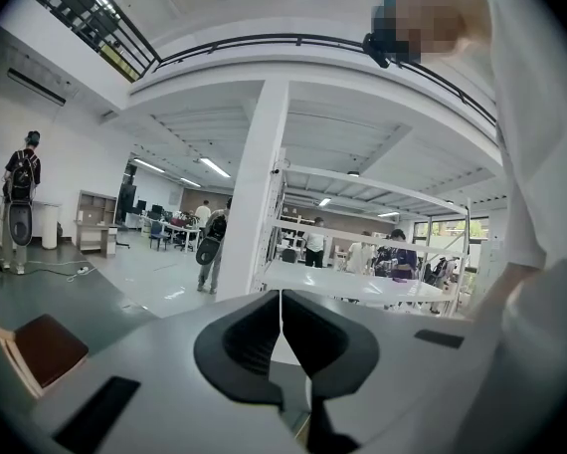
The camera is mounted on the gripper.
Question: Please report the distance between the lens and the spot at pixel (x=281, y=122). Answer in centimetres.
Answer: roughly 102.3 cm

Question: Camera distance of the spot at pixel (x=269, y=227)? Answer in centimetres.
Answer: roughly 105.3 cm

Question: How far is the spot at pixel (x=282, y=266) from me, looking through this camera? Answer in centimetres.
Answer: roughly 142.7 cm

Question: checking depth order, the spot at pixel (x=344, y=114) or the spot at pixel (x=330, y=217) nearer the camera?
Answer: the spot at pixel (x=344, y=114)

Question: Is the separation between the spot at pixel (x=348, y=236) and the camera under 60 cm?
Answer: no

